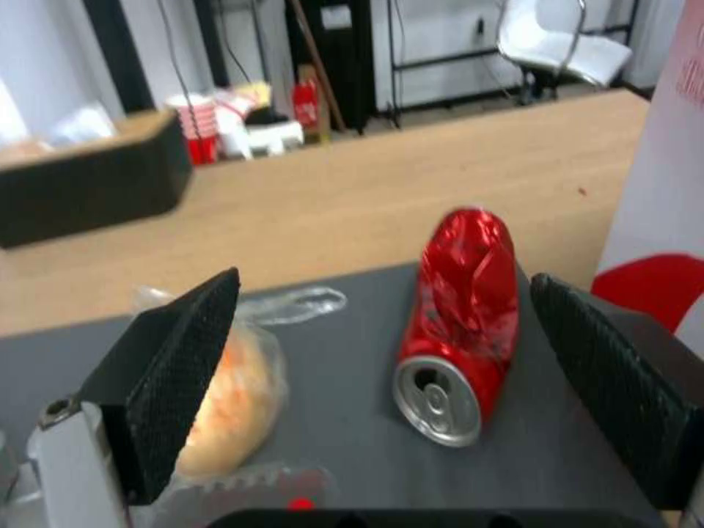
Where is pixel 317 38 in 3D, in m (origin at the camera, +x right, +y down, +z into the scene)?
(-0.232, -1.145, 2.345)

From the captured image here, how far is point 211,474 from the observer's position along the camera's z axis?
0.208m

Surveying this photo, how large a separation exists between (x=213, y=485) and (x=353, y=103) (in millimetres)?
2558

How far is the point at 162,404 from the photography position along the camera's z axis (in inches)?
3.04

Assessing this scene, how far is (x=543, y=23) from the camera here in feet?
5.585

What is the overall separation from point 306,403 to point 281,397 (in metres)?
0.020

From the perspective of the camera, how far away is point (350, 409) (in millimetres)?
243

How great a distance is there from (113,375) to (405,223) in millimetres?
328

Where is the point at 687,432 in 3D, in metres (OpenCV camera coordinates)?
(0.063, 0.023, 0.067)

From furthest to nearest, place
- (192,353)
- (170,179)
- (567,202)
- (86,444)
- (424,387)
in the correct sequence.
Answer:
(170,179) > (567,202) > (424,387) > (192,353) > (86,444)

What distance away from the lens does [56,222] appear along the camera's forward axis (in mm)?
437

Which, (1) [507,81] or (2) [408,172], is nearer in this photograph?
(2) [408,172]

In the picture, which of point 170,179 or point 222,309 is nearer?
point 222,309

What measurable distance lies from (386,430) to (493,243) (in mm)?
128

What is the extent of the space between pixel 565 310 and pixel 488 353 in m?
0.116

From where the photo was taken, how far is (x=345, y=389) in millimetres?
254

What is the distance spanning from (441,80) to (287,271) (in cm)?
254.7

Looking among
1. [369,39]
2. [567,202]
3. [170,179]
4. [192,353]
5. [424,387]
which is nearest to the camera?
[192,353]

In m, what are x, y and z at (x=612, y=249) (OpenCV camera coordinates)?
(0.154, -0.009, 0.209)

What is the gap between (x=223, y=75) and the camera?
109.1 cm

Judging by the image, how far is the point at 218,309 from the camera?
10.4 centimetres

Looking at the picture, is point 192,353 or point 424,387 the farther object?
point 424,387

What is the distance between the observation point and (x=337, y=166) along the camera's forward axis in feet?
1.585
